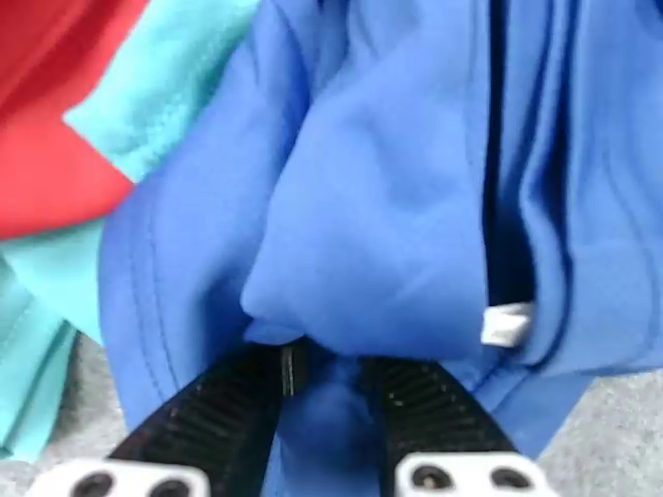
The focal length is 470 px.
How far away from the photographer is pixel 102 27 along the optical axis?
11.5 cm

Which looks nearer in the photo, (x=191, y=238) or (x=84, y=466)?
(x=84, y=466)

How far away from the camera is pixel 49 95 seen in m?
0.120

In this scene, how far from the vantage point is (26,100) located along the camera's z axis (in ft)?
0.395

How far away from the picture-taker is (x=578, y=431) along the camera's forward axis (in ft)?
0.518

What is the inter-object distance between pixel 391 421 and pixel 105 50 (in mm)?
108

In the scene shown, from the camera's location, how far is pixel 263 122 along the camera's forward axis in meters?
0.105

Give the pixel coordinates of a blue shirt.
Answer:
(414, 186)

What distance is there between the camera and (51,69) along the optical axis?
11.9 centimetres

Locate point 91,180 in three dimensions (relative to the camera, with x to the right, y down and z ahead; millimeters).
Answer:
(-59, -16, 123)

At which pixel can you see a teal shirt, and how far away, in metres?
(167,72), 0.115 metres

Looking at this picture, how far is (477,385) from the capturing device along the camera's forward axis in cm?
13.0

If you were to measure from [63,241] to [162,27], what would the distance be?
61 millimetres

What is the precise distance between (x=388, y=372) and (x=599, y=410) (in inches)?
3.80

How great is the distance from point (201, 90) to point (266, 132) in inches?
1.03

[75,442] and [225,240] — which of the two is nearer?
[225,240]

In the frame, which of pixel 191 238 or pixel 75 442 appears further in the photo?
pixel 75 442

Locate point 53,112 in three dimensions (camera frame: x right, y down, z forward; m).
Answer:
(-0.068, -0.034, 0.121)

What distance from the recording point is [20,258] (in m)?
0.127

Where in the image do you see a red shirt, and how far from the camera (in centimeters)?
(52, 115), 12.1 centimeters

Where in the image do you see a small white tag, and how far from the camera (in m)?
(508, 324), 0.117 m
